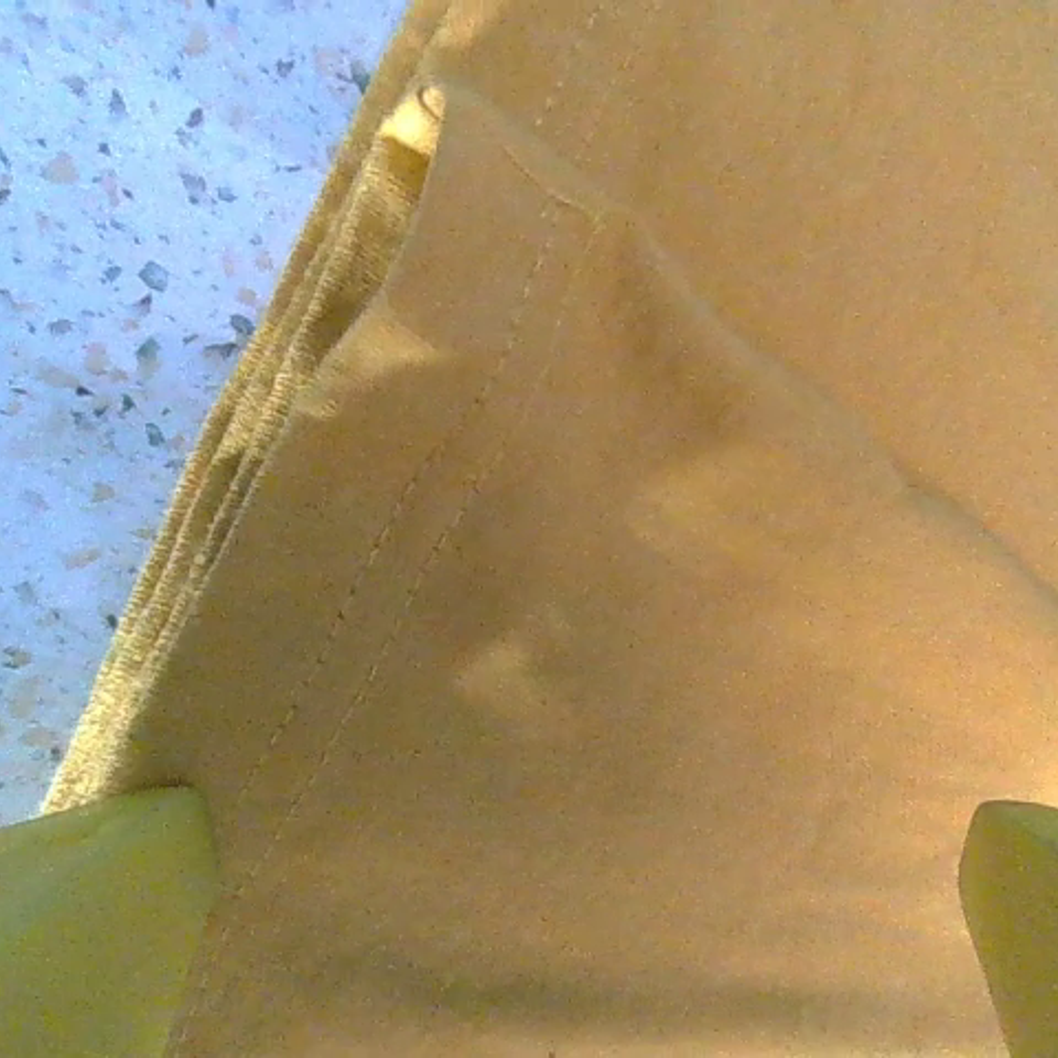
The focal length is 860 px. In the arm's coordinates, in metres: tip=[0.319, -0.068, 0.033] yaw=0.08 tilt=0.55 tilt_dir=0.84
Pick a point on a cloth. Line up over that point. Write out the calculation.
Cloth: pixel (750, 552)
Where the gripper would land: (516, 771)
Offset right in the image: about 0.035 m
Offset up in the image: about 0.028 m
Image right, in the arm's axes = (cos(yaw), sin(yaw)) = (cos(0.08), sin(0.08)) = (0.997, 0.080)
Image up, in the arm's axes = (-sin(yaw), cos(yaw)) = (-0.080, 0.997)
Move = offset right * image right + offset up * image up = 0.035 * (0.997, 0.080) + 0.028 * (-0.080, 0.997) = (0.033, 0.031) m
New position = tip + move = (0.319, -0.068) + (0.033, 0.031) = (0.352, -0.037) m
Length of the move = sqrt(0.033^2 + 0.031^2) = 0.045 m
Already lined up (within 0.02 m)? 0.045 >= 0.02, so no
